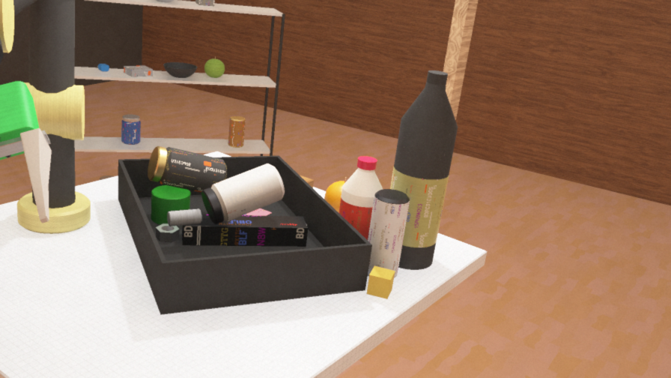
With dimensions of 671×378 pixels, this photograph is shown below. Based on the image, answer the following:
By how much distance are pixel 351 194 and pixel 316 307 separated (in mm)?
194

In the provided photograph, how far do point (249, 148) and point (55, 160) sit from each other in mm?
1859

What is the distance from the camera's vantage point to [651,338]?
7.804ft

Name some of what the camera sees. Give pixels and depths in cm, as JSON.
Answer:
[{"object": "bottle", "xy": [424, 169], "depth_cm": 103.1}, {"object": "jar", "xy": [243, 193], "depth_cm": 105.4}, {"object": "cube", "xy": [380, 282], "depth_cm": 98.6}, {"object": "cylinder", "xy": [184, 217], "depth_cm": 104.7}]

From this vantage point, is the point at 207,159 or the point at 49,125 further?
the point at 207,159

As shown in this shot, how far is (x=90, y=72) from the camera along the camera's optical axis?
8.549 feet

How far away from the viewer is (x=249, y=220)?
1.11m

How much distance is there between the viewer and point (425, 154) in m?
1.02

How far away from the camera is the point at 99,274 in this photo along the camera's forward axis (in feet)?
3.15

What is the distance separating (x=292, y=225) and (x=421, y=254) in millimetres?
213

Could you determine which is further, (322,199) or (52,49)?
(322,199)

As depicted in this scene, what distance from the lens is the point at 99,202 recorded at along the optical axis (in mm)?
1195

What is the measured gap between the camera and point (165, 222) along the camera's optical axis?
1.12 metres

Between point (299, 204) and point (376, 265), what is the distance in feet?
0.79

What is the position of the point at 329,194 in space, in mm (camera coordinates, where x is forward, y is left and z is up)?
(1237, 10, -10)

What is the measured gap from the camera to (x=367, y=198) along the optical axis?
1047 millimetres

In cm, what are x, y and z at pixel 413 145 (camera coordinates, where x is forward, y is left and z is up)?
(102.6, -11.8, 6.5)

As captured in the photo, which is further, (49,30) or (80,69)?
(80,69)
